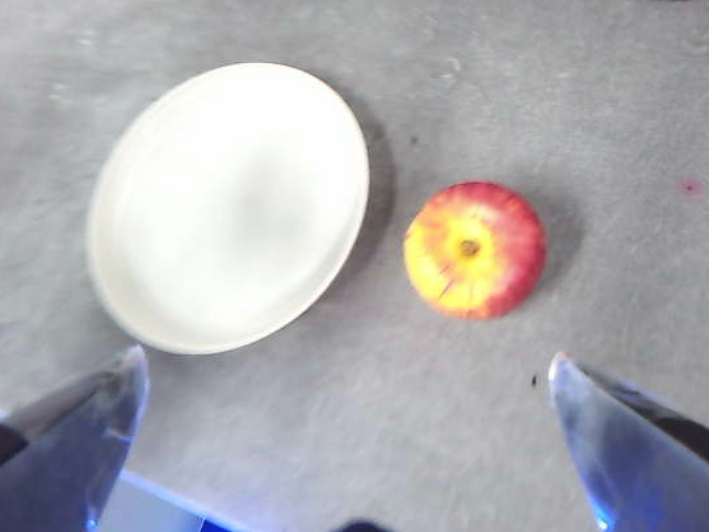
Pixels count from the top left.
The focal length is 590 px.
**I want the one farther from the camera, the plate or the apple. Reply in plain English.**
The plate is farther.

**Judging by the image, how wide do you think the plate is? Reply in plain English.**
Something like 204 millimetres.

